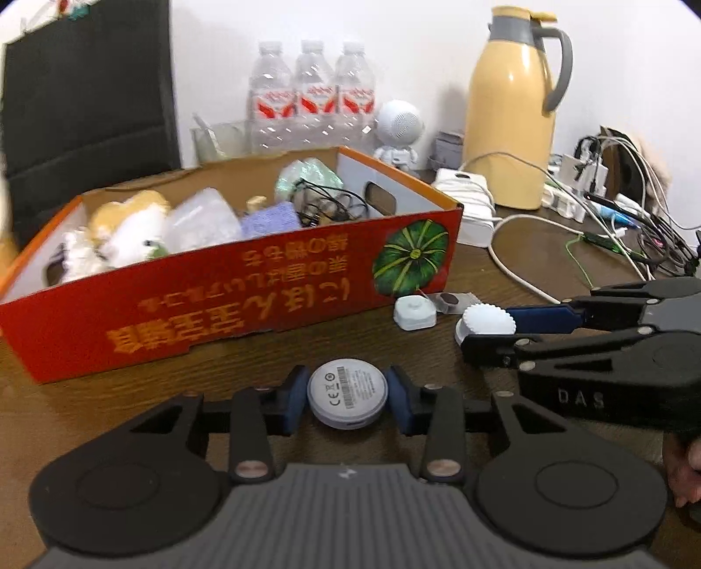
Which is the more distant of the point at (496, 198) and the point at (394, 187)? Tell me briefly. The farther one is the point at (496, 198).
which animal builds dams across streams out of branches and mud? a beaver
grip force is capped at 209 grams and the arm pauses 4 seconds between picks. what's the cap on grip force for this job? the grip force is capped at 209 grams.
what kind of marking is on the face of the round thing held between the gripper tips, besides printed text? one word barcode
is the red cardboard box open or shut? the box is open at the top.
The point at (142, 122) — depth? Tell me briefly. Looks like 0.283 metres.
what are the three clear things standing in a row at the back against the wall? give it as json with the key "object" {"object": "plastic bottles"}
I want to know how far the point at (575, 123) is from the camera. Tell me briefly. Close to 0.616 metres.
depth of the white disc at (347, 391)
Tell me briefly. That's 0.149 metres.
